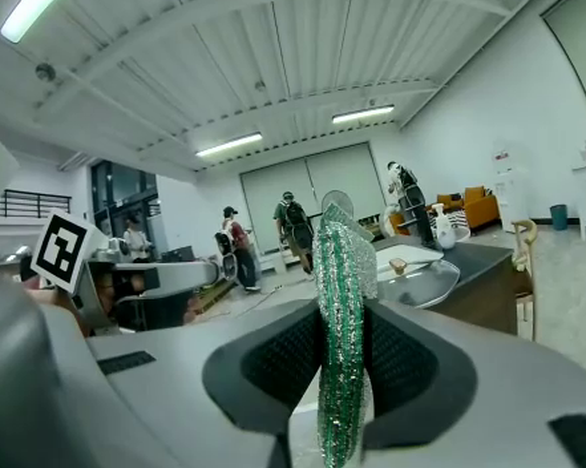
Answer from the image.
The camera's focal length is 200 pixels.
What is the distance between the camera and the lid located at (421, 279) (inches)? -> ~18.9 in
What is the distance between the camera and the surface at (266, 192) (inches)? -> ~190.0 in
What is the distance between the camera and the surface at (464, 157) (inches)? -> ~101.1 in
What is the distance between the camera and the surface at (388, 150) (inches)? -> ~168.3 in
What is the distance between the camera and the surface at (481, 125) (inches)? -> ~76.3 in
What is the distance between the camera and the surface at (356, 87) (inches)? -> ~103.9 in
